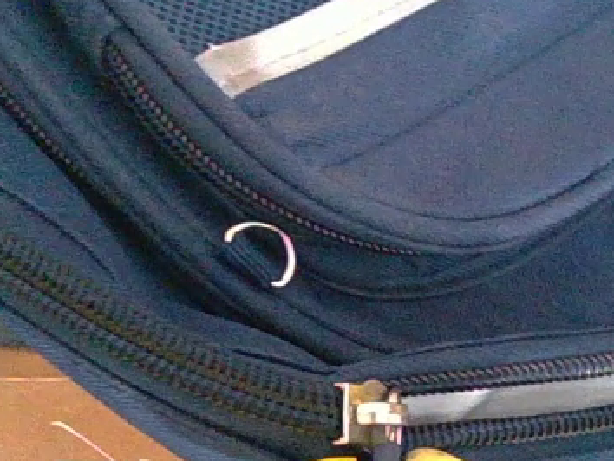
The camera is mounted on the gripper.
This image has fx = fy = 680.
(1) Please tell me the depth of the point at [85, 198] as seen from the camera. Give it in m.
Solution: 0.12
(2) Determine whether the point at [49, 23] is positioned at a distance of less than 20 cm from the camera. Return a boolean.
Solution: true
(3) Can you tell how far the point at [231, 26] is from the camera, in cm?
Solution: 13
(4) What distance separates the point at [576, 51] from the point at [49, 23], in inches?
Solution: 4
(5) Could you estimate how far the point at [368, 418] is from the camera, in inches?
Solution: 4
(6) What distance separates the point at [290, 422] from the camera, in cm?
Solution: 10
